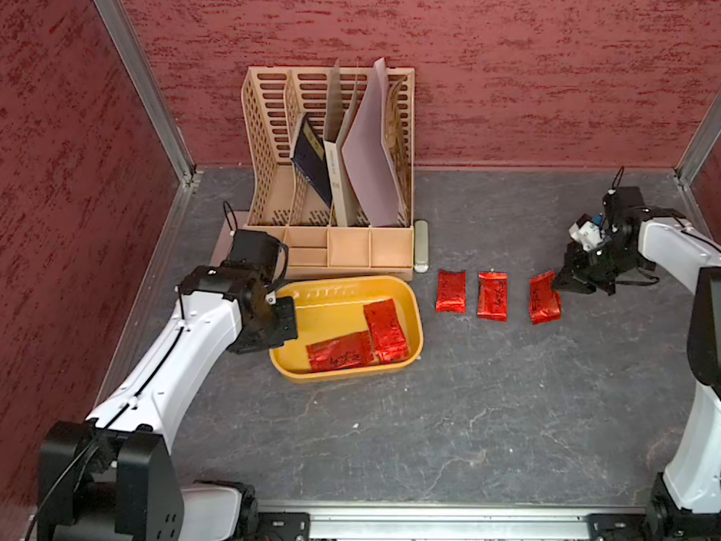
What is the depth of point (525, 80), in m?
1.081
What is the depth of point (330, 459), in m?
0.829
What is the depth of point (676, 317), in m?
1.002
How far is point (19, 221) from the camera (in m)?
0.746
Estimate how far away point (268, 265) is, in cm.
70.7
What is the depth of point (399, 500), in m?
0.792
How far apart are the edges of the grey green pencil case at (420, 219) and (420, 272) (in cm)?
11.1
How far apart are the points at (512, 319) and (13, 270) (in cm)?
79.8
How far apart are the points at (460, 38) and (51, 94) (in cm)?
69.5
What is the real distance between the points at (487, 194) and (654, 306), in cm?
41.6
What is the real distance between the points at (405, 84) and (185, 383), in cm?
71.9
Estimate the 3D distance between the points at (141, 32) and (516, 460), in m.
1.020
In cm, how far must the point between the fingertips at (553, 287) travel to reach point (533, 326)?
8.2
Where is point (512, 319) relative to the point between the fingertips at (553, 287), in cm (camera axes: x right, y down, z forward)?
-7.5, 6.0, 0.4
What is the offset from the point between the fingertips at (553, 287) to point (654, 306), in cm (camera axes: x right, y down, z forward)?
20.3, 4.2, 3.1
